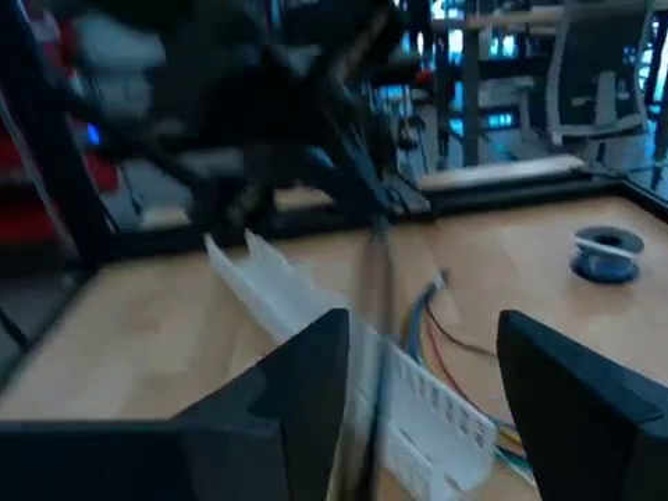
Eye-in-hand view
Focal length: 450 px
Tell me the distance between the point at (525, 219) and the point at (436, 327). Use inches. ~10.0 inches
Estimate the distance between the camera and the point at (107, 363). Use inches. ~17.4 inches
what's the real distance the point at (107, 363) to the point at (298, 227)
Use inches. ~10.8 inches
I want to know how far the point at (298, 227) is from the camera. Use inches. ~24.2 inches
